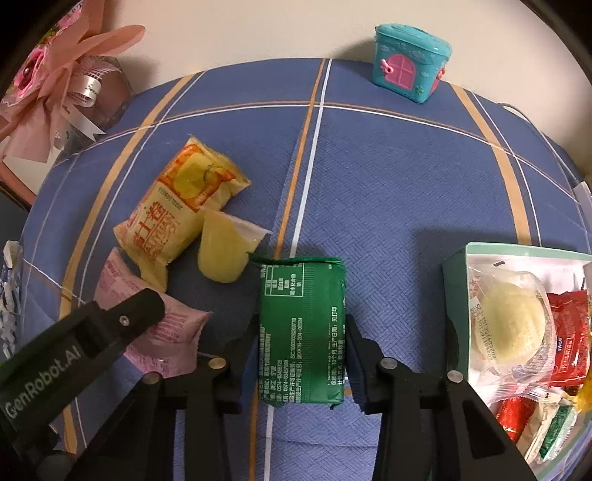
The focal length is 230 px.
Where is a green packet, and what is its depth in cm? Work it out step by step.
Pixel: (303, 291)
Edges: (260, 331), (344, 331)
Span in pixels = 344 - 260 = 84 px
Physical span ≈ 3.8 cm
Depth = focal length * physical span / span in pixels = 230 * 3.8 / 84 = 10.4 cm
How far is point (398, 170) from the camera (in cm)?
15.4
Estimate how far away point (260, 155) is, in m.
0.166
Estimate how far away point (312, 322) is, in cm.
9.9
